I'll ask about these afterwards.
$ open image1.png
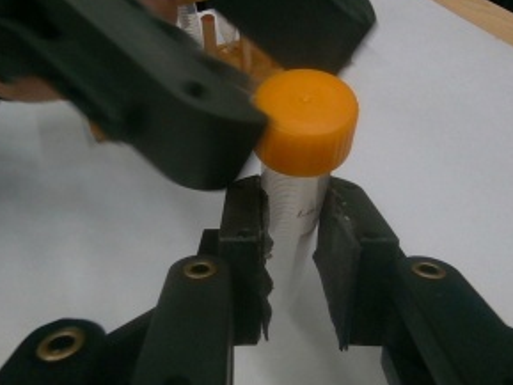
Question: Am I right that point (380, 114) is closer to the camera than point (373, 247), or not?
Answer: no

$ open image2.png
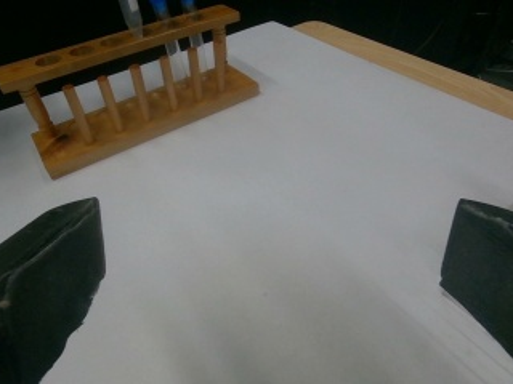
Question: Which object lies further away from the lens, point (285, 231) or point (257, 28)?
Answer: Point (257, 28) is farther.

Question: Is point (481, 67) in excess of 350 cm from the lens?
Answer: no

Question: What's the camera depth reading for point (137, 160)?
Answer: It's roughly 33.0 cm from the lens.

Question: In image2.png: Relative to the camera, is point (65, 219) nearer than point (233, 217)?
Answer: yes

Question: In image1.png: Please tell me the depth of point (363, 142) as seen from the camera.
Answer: Approximately 30.0 cm.

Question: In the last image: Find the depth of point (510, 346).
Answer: Estimated at 7.3 cm.

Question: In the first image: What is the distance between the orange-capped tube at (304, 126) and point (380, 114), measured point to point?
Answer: approx 27.9 cm

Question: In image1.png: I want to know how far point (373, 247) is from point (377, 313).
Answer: Roughly 1.5 cm in a straight line.

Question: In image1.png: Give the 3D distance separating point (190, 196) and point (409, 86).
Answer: Somewhere around 22.0 cm.

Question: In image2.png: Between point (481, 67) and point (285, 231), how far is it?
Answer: Roughly 161.5 cm.

